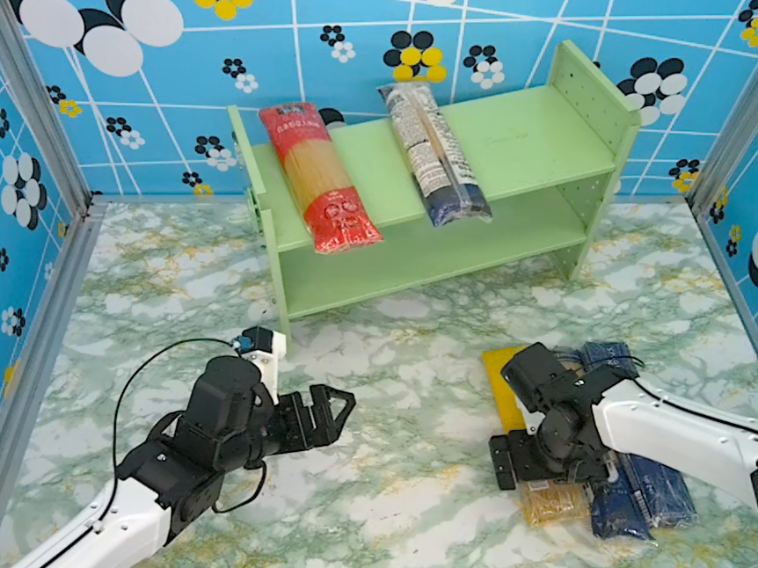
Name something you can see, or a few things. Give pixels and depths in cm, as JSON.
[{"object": "red spaghetti package", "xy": [339, 216], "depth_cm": 76.8}]
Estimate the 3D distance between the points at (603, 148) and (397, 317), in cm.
40.5
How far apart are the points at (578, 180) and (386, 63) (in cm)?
36.9
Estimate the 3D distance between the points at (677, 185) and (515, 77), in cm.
41.9
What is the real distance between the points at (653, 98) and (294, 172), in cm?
65.7
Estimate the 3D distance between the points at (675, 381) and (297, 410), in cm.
61.5
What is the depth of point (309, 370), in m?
0.999
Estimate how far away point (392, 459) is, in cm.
91.0
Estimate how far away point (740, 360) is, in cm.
101.0
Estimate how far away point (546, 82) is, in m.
0.994
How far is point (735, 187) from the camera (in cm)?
117.2
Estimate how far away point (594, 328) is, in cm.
104.8
